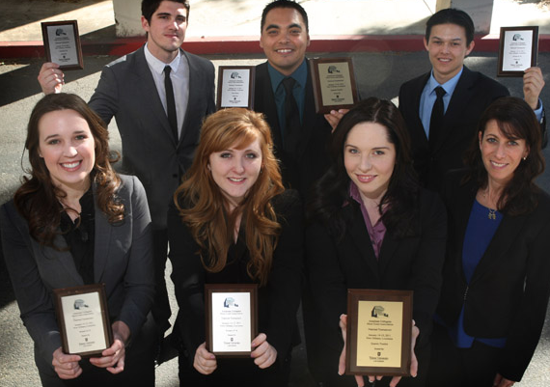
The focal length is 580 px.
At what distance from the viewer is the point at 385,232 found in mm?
3036

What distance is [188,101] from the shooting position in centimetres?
419

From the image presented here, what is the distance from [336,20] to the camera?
10.2 metres

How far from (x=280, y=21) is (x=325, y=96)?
0.67 m

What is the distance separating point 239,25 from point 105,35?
2248 mm

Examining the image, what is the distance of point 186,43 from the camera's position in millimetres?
9291

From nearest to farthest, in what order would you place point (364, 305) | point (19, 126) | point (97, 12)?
1. point (364, 305)
2. point (19, 126)
3. point (97, 12)

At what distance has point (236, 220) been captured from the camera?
3195 millimetres

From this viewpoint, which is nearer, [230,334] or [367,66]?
[230,334]

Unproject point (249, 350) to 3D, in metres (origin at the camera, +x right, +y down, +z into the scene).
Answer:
(-0.12, 0.76, 2.83)

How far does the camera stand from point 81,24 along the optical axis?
10.3 m

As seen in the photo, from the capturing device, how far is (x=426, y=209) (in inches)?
120

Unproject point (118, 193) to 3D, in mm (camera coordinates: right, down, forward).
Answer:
(-861, 0, 3213)

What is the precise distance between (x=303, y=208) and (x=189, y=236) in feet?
2.08

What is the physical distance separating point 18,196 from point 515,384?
325 centimetres

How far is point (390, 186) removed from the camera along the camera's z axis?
3.09 m

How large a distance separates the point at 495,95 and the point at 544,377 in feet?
6.22

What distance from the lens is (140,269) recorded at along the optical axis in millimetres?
3268

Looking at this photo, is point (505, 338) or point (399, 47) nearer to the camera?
point (505, 338)

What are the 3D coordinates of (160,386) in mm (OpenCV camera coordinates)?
(-760, 1284, 3893)

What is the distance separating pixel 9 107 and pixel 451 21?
20.4 ft

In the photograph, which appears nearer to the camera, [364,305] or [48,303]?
[364,305]

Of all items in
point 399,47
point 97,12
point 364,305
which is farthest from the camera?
point 97,12
